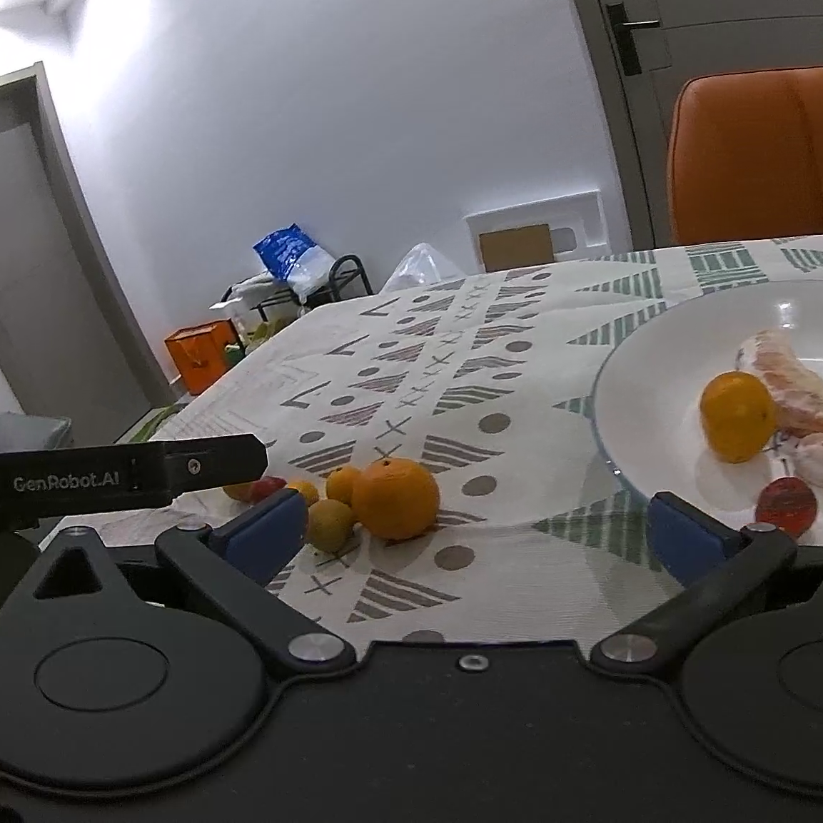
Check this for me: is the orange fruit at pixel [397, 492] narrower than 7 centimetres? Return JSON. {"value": true}
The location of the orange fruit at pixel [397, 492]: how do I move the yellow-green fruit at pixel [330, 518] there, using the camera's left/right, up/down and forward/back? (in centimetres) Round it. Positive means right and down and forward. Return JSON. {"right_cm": 4, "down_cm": -2, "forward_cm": -1}
